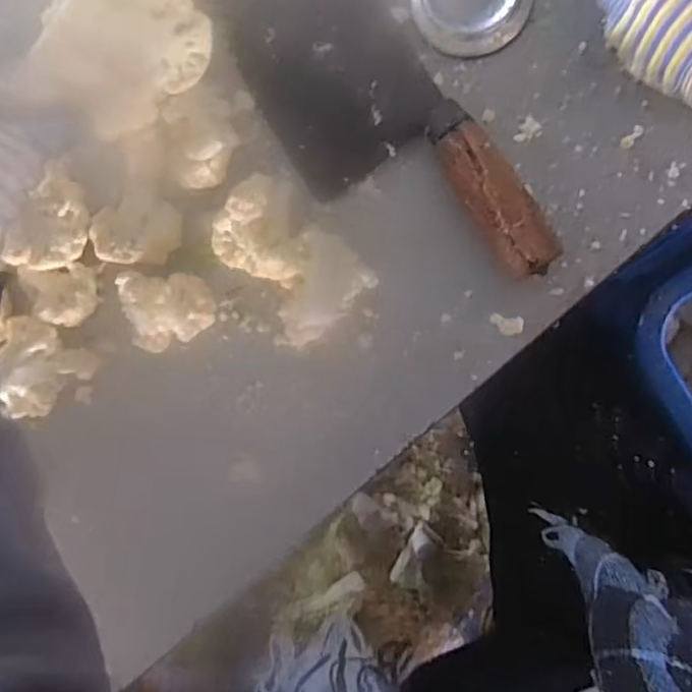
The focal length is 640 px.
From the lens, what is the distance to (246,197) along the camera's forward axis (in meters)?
0.33

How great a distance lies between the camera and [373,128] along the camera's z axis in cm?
34.2

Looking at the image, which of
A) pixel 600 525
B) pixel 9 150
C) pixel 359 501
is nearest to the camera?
pixel 9 150

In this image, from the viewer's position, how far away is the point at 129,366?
0.38m

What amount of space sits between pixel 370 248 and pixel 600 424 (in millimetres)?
207

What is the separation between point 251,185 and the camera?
0.34 meters

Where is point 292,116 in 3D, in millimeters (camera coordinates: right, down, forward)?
(-29, -126, 351)

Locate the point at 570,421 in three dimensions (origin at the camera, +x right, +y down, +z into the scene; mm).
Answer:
(153, 52, 434)

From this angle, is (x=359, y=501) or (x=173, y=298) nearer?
(x=173, y=298)

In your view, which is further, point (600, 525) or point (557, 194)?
point (600, 525)

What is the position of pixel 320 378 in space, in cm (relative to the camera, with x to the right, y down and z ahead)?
(-1.5, 1.8, 36.2)

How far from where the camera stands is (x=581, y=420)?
43.3 centimetres

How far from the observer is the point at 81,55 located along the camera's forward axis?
314mm

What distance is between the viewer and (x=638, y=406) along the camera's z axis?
0.43m

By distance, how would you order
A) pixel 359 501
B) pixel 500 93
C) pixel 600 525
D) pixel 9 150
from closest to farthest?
pixel 9 150, pixel 500 93, pixel 600 525, pixel 359 501

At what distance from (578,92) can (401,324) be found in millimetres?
152

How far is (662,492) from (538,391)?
10.1cm

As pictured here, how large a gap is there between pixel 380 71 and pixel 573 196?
4.82 inches

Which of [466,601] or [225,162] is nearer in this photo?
[225,162]

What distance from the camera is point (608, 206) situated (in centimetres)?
33.6

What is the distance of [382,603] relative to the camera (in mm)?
617

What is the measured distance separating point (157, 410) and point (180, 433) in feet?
0.06

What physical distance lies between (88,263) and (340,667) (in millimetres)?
255
